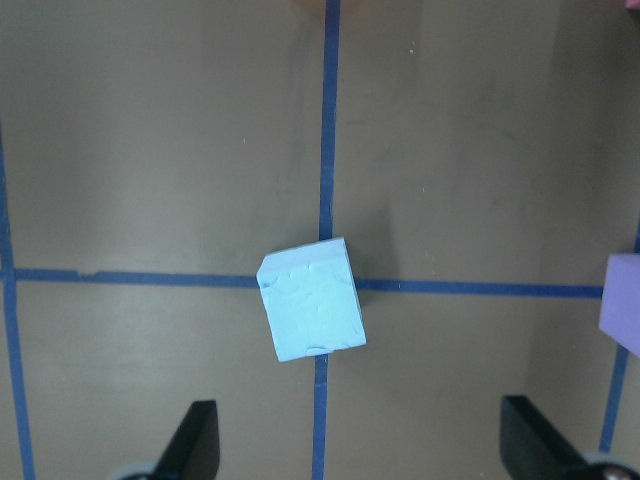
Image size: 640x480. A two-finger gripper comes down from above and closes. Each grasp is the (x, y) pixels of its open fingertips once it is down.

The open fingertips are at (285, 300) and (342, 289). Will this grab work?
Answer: No

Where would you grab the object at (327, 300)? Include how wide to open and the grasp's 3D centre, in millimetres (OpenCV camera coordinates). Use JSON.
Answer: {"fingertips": [[258, 307], [369, 282]], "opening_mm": 80, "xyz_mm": [-6, 38, 326]}

